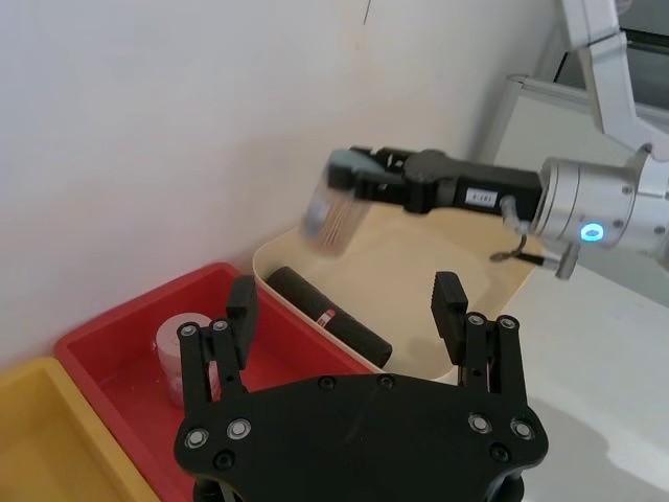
Which would the camera see as farther away: pixel (135,174) or pixel (374,256)? Tell me briefly. -> Farther: pixel (374,256)
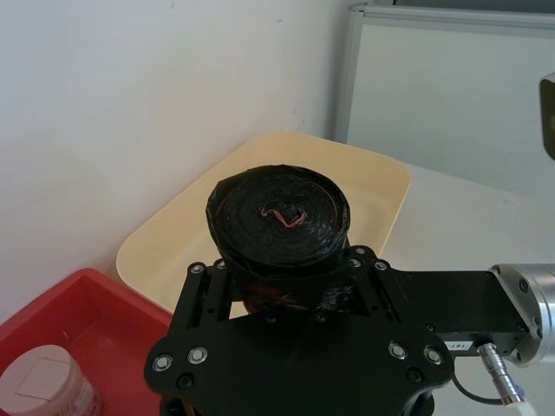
Which would the camera see as farther away: pixel (83,23) or pixel (517,142)? Tell me briefly. -> Farther: pixel (517,142)
